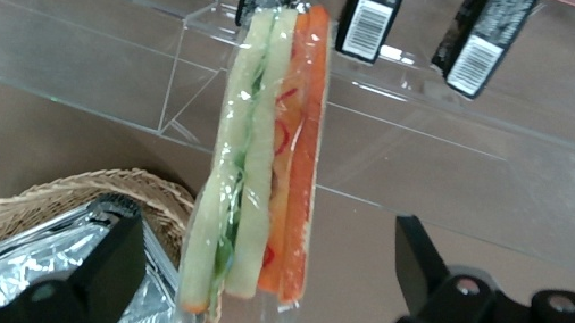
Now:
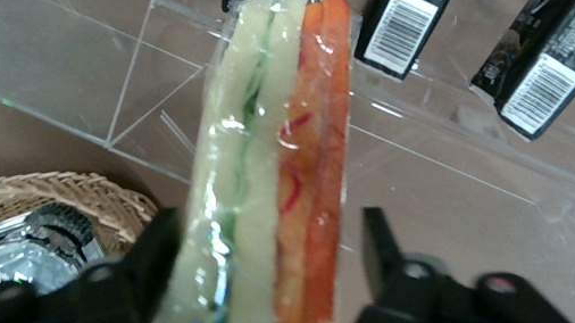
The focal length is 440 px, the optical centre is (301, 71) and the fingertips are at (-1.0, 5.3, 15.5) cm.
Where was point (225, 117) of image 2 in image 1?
[239, 92]
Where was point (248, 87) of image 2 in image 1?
[255, 72]
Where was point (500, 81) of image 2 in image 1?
[446, 58]
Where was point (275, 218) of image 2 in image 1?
[271, 156]
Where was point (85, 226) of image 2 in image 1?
[135, 210]
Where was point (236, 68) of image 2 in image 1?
[248, 60]
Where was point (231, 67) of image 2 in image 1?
[244, 59]
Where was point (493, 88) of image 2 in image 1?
[442, 63]
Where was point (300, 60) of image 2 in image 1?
[292, 53]
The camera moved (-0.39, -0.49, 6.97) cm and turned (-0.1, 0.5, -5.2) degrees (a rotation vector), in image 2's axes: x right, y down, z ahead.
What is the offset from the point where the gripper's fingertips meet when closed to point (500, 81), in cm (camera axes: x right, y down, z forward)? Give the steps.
In image 1: (446, 58)
Lens distortion: small
Without the rotation = (446, 58) rotated by (0.1, -0.5, 5.2) degrees = (442, 70)
Parallax in x = 442 - 500 = -58 px
Pixels from centre = 442 - 301 = 141 px
Depth = (focal length * move right - pixels from centre * move ahead) / parallax = (440 * (-0.39) - 141 * 6.97) / (-58) = (-171.6 - 982.77) / (-58) = -1154.37 / (-58) = 19.9 cm
Right of the camera = (x - centre x) * depth / focal length = (500 - 301) * 19.9 / 440 = 9.0 cm
Down from the camera = (y - centre y) * depth / focal length = (81 - 71) * 19.9 / 440 = 0.5 cm
Offset = (right, down, depth) - fingertips = (9.0, 0.5, 19.9) - (-1.0, 5.3, 15.5) = (10.0, -4.8, 4.4) cm
Between the fingers? no
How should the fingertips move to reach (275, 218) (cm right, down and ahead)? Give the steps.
In image 1: (271, 156)
Lens distortion: small
Without the rotation = (271, 156) rotated by (0.1, -0.5, 5.2) degrees = (260, 152)
Parallax in y = 152 - 218 = -66 px
Pixels from centre = 152 - 71 = 81 px
Depth = (focal length * move down - pixels from centre * move ahead) / parallax = (440 * (-0.49) - 81 * 6.97) / (-66) = (-215.6 - 564.57) / (-66) = -780.17 / (-66) = 11.8 cm
Right of the camera = (x - centre x) * depth / focal length = (275 - 301) * 11.8 / 440 = -0.7 cm
Down from the camera = (y - centre y) * depth / focal length = (218 - 71) * 11.8 / 440 = 3.9 cm
Offset = (right, down, depth) - fingertips = (-0.7, 3.9, 11.8) - (-1.0, 5.3, 15.5) = (0.3, -1.4, -3.7) cm
Between the fingers? no
